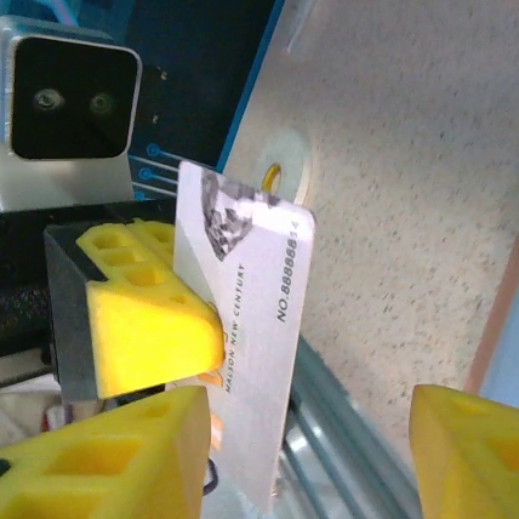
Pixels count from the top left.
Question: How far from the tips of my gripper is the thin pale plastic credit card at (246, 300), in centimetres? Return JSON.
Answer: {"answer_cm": 3.5}

